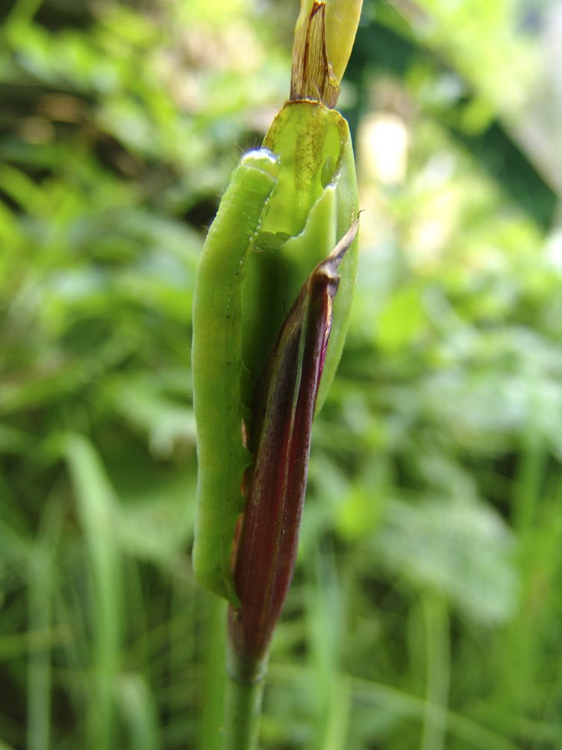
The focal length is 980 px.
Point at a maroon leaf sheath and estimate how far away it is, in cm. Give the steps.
Pixel: (281, 465)
Opposite edges: (239, 679), (356, 221)
Apparent size = sqrt((356 - 239)**2 + (679 - 221)**2) = 473 px
True size ~ 3.6 cm
Distance = focal length * true size / apparent size = 980 * 3.6 / 473 = 7.5 cm
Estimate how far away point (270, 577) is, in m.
0.079
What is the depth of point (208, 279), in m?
0.070
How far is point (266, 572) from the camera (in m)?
0.079
